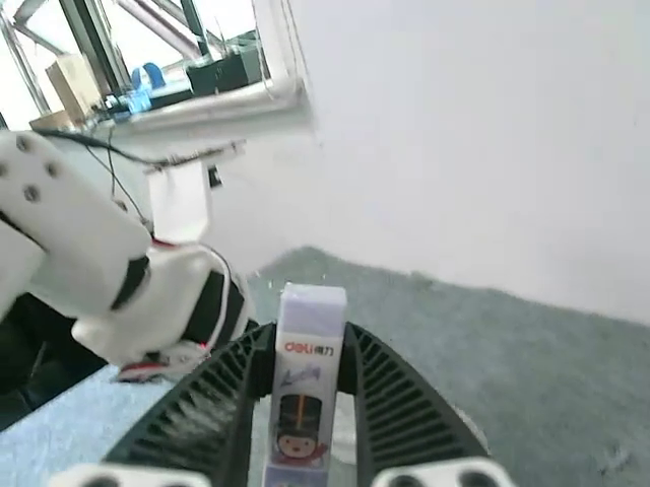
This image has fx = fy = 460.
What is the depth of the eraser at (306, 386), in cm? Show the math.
Physical size: about 1.7 cm
Edge pixels: (272, 384), (336, 389)
Size in pixels = sqrt((336 - 272)^2 + (389 - 384)^2) = 64 px
Depth = focal length * physical size / size in pixels = 460 * 1.7 / 64 = 12.2 cm
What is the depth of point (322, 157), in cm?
63.9
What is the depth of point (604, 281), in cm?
43.7
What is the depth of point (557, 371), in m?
0.406
